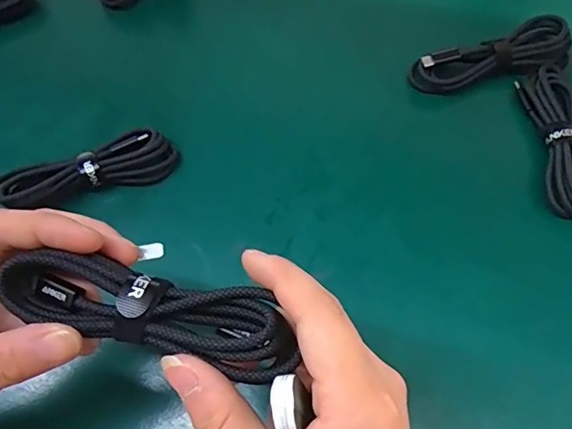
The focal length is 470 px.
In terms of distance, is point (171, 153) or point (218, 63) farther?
point (218, 63)

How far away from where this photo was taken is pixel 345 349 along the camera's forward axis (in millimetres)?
149

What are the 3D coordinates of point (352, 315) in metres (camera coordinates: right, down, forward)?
(0.040, 0.060, 0.278)

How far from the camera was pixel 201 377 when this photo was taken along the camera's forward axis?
15.5 cm

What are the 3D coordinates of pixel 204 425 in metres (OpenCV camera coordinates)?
(-0.026, 0.068, 0.151)

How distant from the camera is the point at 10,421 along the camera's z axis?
268 mm

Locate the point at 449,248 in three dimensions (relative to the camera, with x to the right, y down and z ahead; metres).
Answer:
(0.105, 0.022, 0.298)

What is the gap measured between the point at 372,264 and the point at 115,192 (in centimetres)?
18.1

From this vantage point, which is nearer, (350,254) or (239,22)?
(350,254)

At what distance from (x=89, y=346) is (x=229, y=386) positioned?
0.07 meters

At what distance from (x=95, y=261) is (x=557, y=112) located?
0.983ft

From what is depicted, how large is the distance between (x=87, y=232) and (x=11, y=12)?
322 mm

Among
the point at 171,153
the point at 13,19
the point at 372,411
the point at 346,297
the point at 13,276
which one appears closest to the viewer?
the point at 372,411

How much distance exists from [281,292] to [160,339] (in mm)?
46

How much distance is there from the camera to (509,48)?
0.33m

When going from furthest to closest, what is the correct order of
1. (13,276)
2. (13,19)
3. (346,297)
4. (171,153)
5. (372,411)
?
(13,19), (171,153), (346,297), (13,276), (372,411)

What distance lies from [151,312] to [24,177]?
188 millimetres

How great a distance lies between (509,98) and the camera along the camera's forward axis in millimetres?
334

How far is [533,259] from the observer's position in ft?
0.95

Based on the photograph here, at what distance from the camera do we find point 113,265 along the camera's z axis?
0.19 meters

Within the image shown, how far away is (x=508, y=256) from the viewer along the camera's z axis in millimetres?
293

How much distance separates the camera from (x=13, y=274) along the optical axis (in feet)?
0.57
